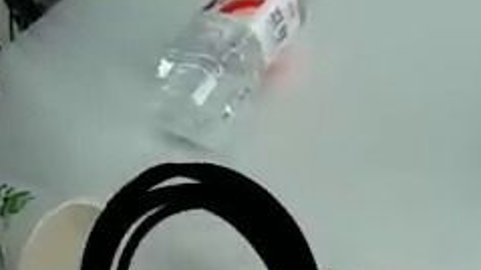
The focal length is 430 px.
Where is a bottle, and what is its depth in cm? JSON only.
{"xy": [220, 57], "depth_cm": 24.9}
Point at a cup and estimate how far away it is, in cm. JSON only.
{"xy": [37, 242], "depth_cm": 16.3}
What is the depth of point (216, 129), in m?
0.262
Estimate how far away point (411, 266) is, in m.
0.187
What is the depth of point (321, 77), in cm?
28.6
